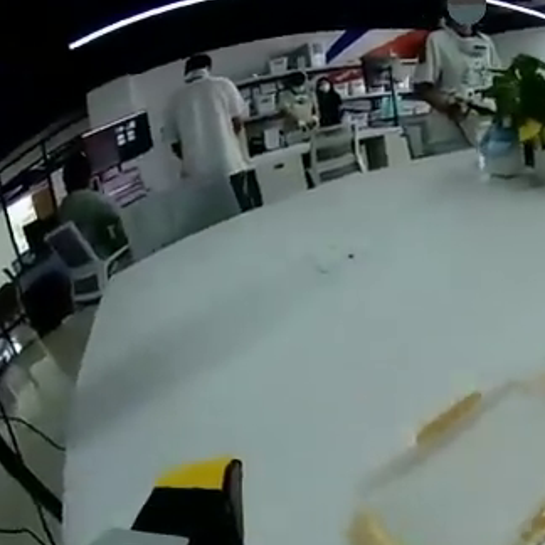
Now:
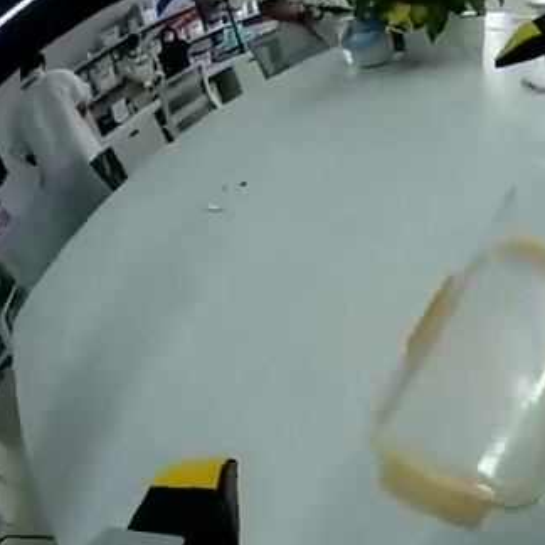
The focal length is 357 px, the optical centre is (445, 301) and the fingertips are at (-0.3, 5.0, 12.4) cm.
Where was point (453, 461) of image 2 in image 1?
[414, 544]
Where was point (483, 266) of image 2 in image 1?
[515, 393]
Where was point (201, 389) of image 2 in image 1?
[244, 405]
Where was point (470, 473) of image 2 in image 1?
out of view
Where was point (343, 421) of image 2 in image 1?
[343, 478]
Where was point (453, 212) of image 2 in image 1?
[515, 337]
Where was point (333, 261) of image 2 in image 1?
[398, 348]
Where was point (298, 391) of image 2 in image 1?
[319, 441]
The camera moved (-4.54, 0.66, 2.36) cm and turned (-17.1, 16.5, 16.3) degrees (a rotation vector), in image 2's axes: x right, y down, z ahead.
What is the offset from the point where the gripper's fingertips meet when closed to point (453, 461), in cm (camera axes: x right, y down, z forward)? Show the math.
Match in image 1: (414, 544)
Lens distortion: too large to triangulate
Depth by eye ~ 19.0 cm
Right of the camera ~ 0.4 cm
Down from the camera ~ 9.1 cm
Offset = (right, down, depth) - fingertips = (0.4, 9.1, 19.0) - (-0.3, 5.0, 12.4) = (0.7, 4.1, 6.6) cm
Between the fingers? no
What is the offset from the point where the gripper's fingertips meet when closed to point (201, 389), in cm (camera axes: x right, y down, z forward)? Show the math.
Match in image 1: (244, 405)
Lens distortion: too large to triangulate
Depth by eye ~ 23.1 cm
Right of the camera ~ -19.6 cm
Down from the camera ~ 7.1 cm
Offset = (right, down, depth) - fingertips = (-19.6, 7.1, 23.1) - (-0.3, 5.0, 12.4) = (-19.3, 2.1, 10.7) cm
Between the fingers? no
